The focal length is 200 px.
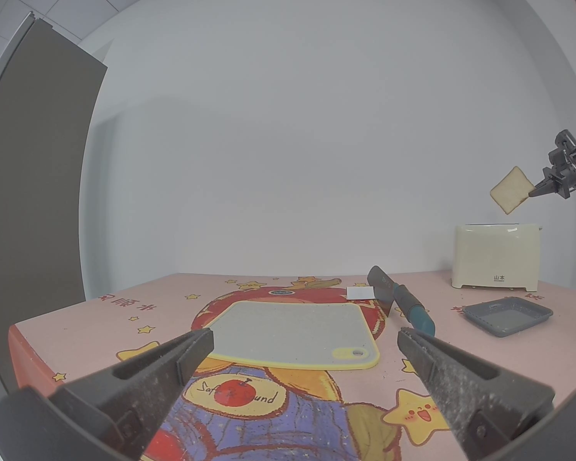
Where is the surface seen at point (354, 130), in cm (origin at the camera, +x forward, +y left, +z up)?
(59.8, -21.1, 32.8)

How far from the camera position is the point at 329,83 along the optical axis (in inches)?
23.17

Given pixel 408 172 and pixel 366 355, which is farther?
pixel 408 172

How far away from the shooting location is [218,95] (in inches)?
25.26

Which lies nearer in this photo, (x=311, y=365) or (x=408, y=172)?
(x=311, y=365)

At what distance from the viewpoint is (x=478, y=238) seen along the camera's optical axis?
35.3cm

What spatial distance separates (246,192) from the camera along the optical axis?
25.46 inches

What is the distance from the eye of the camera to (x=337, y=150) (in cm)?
61.2

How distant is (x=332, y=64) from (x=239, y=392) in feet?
2.861

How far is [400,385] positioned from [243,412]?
0.155 meters

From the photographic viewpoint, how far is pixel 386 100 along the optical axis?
565 millimetres

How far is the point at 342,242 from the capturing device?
2.070 feet

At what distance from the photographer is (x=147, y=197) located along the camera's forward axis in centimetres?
67.0

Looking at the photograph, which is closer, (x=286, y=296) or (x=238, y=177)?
(x=286, y=296)

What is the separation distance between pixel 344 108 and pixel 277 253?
1.720 feet

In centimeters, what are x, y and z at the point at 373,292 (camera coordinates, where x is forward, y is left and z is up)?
(37.9, -17.3, -12.7)

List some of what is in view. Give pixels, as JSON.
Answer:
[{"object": "bread", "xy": [513, 190]}, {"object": "toaster", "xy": [496, 256]}]

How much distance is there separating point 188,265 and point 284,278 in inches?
13.68
